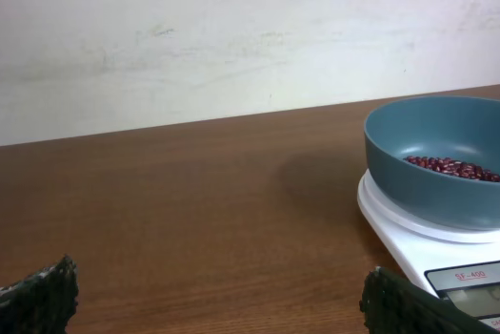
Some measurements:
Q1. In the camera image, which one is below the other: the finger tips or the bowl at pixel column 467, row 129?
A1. the finger tips

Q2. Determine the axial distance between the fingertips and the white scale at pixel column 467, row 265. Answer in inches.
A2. 4.8

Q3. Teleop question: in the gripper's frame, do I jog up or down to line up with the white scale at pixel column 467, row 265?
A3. down

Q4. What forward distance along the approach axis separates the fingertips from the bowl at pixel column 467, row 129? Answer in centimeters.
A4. 24.9

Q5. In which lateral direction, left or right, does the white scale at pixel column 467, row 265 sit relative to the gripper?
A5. right

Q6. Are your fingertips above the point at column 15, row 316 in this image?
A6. yes

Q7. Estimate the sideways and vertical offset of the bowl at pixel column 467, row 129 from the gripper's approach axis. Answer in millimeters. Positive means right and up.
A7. 263, -32

